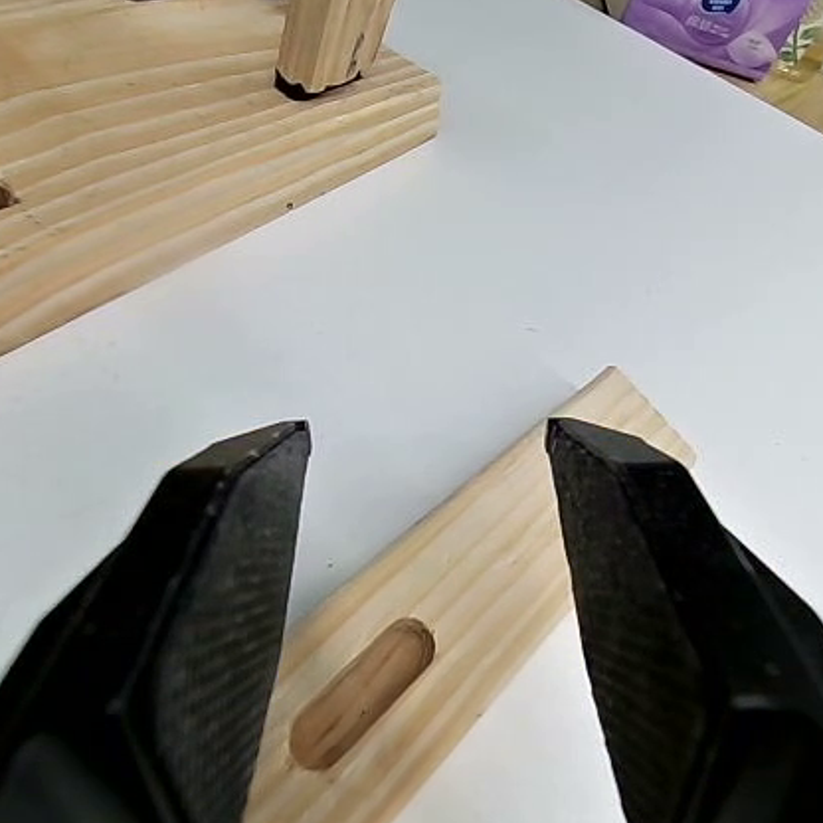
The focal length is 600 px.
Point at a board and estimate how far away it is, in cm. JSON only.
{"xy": [390, 673], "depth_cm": 12.3}
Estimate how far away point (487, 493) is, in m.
0.154
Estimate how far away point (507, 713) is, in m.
0.129
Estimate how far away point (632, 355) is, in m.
0.211
